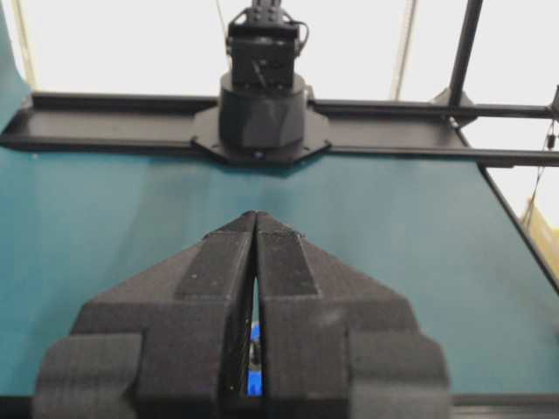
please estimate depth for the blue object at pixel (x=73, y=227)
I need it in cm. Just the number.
64.6
